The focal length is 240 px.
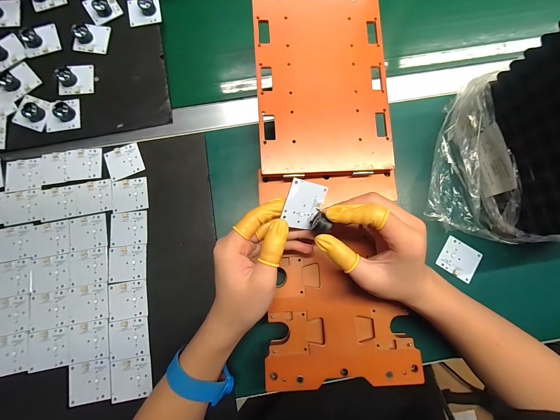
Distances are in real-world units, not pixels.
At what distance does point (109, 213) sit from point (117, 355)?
173mm

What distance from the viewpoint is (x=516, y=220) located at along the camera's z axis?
0.943 ft

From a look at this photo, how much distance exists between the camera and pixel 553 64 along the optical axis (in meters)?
0.23

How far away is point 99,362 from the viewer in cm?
28.5

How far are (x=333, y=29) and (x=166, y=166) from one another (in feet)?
0.92

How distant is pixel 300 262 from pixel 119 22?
0.44m

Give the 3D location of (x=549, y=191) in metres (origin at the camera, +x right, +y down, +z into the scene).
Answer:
(0.282, -0.019, 0.255)

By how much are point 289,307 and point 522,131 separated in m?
0.33

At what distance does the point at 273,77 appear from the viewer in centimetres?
29.1

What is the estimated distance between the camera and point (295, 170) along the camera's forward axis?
282 mm

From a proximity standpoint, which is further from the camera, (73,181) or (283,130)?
(73,181)

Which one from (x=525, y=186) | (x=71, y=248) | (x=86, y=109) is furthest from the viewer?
(x=86, y=109)

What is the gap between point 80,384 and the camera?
0.28 metres

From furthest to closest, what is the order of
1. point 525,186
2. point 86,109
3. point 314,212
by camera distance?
1. point 86,109
2. point 525,186
3. point 314,212

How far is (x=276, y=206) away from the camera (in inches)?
8.95

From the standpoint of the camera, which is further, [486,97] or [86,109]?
[86,109]

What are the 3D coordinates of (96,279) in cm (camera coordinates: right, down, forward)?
(-22.9, 8.6, 30.2)

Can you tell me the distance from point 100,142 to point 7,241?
16.7 cm

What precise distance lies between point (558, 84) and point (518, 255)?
0.654ft

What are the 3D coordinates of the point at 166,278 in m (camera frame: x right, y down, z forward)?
(-0.146, 0.088, 0.312)

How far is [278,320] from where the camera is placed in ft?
0.89

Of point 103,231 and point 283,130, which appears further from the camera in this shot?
point 103,231

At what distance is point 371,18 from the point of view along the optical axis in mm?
306
